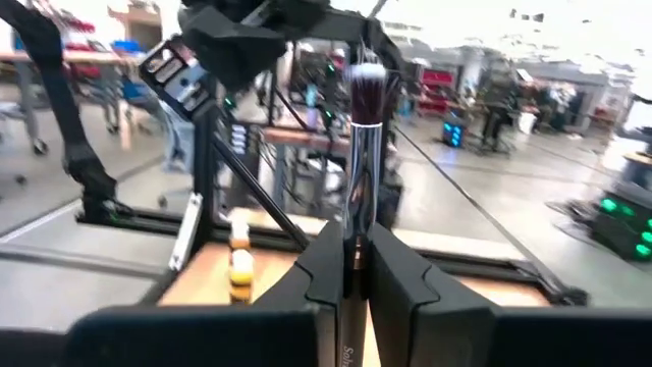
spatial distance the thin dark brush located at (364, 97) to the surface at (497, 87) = 6.14 meters
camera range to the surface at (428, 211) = 3.26 meters
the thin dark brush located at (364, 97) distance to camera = 0.08 meters
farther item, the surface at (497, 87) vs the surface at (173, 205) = the surface at (497, 87)
